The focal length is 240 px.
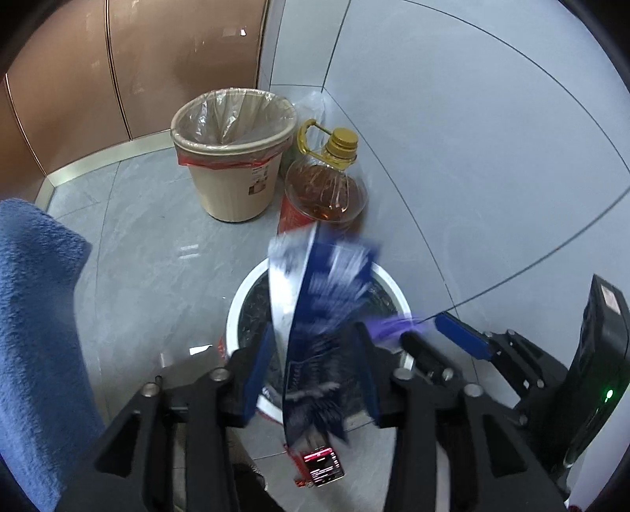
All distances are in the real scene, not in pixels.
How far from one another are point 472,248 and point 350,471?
0.537m

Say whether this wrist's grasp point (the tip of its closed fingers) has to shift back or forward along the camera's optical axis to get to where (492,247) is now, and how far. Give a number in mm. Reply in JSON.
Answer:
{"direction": "forward", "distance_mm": 94}

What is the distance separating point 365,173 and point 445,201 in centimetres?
20.7

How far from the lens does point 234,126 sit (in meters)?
0.522

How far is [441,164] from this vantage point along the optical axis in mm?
272

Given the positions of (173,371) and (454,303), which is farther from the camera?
(173,371)

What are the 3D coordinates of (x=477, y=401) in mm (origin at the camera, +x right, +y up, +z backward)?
(53, -44, -56)

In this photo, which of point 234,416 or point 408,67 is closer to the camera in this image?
point 234,416

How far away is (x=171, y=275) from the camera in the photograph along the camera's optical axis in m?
0.531

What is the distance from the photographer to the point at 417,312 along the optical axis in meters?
0.380

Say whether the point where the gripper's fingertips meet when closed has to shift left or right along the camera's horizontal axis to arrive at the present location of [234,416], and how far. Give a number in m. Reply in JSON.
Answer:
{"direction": "left", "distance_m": 0.024}

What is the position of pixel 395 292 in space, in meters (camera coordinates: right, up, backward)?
(0.118, -0.038, -0.328)

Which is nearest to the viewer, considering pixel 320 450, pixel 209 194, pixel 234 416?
pixel 234 416

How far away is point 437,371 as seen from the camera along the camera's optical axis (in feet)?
0.407

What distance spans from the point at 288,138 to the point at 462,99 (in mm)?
324

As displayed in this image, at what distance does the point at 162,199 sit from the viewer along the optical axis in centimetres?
61.3

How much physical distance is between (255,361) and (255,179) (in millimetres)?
465

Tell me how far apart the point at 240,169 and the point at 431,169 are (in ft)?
1.115

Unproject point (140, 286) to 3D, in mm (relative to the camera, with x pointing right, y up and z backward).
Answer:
(-432, -54, -497)

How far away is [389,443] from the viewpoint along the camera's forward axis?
1.489 feet

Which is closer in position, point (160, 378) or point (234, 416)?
point (234, 416)

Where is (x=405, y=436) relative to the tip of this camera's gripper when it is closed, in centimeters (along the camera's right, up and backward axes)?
(2.5, -1.1, 8.1)

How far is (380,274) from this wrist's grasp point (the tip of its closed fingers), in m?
0.231

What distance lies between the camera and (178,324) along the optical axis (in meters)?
0.487

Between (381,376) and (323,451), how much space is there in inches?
19.79

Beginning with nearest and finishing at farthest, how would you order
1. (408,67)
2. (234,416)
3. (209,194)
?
(234,416) < (408,67) < (209,194)

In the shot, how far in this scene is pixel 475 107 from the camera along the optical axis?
18.8 cm
